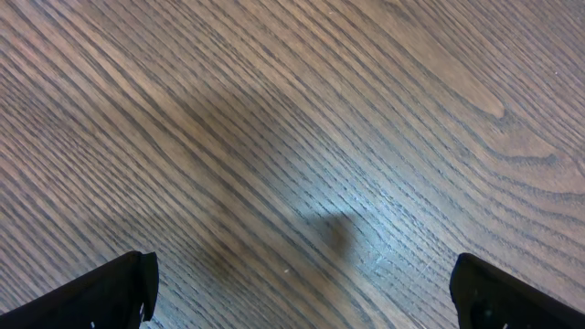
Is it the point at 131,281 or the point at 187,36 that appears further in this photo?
the point at 187,36

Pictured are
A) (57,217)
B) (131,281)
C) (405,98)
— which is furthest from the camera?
(405,98)

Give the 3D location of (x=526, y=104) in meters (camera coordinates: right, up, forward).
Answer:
(0.134, 0.035, 0.170)

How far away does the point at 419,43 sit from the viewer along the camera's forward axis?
0.547 feet

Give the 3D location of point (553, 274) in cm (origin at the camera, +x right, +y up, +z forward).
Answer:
(14.1, -6.0, 16.0)

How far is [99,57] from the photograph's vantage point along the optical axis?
0.145 m

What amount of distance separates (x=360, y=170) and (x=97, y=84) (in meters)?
0.138

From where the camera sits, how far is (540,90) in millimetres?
172

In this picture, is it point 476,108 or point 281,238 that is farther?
point 476,108

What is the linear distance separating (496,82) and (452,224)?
87 millimetres

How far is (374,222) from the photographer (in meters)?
0.152

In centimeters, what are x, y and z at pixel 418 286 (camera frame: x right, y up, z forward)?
(6.3, -6.2, 15.1)

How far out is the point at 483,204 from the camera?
6.30 inches

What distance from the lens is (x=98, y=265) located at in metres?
0.135

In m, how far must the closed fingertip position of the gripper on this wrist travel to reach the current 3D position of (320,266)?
0.055

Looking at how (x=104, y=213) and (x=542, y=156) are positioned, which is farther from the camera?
(x=542, y=156)

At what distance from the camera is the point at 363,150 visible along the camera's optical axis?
0.156 meters

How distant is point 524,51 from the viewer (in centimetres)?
17.4

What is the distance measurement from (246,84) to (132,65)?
0.057m

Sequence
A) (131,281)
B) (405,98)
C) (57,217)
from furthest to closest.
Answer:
(405,98) → (57,217) → (131,281)

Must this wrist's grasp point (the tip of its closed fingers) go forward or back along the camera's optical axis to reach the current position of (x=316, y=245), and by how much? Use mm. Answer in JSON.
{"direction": "forward", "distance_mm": 52}

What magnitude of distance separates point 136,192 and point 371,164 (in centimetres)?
11.7

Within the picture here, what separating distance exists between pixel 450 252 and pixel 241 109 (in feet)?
0.431

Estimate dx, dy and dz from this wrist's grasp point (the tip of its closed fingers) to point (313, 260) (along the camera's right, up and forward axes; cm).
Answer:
(1.0, -1.3, 5.1)

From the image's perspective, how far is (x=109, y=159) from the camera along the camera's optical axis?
0.140 meters

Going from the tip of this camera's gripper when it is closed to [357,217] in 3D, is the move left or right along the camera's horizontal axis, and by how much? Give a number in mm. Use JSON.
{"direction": "right", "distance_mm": 33}

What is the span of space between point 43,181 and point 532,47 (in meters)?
0.273
